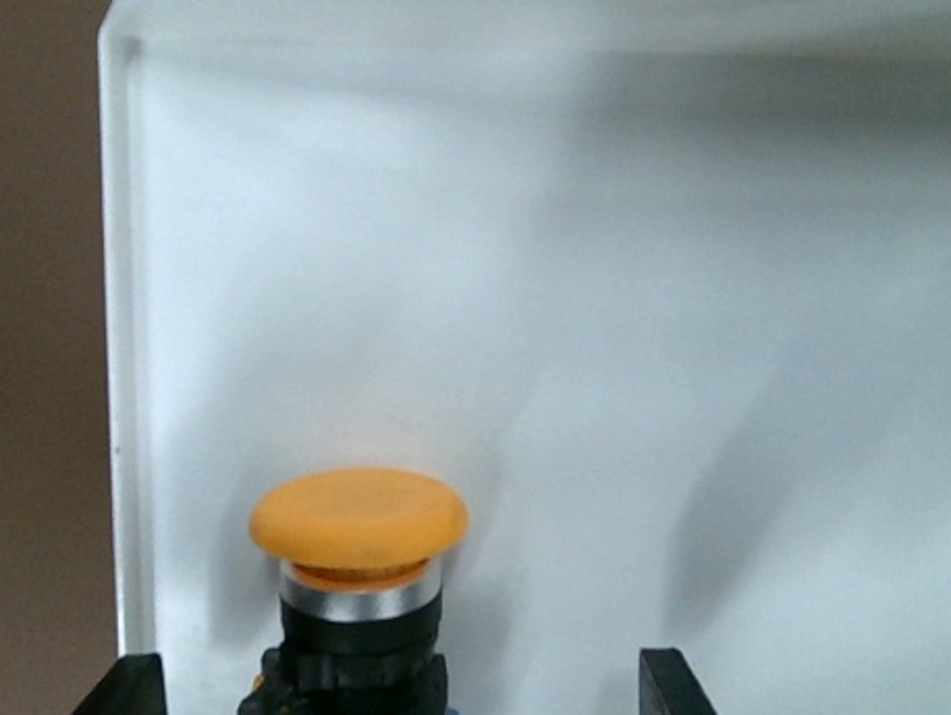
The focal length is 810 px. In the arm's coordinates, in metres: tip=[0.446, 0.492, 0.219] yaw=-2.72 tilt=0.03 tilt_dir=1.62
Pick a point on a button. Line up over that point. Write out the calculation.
Button: at (358, 651)
Going straight down, the gripper lands at: (403, 656)
Offset right in the picture: about -0.010 m
Offset up in the picture: about 0.002 m
Picture right, in the arm's axes = (cos(yaw), sin(yaw)) = (cos(-2.72), sin(-2.72)) = (-0.912, -0.409)
Picture up, in the arm's axes = (-sin(yaw), cos(yaw)) = (0.409, -0.912)
Move = offset right * picture right + offset up * picture up = -0.010 * (-0.912, -0.409) + 0.002 * (0.409, -0.912) = (0.010, 0.002) m
Goal = tip + move = (0.446, 0.492) + (0.010, 0.002) = (0.456, 0.494) m
Length of the move = sqrt(0.010^2 + 0.002^2) = 0.010 m
Lined up before moving (within 0.02 m)? 0.010 < 0.02, so yes
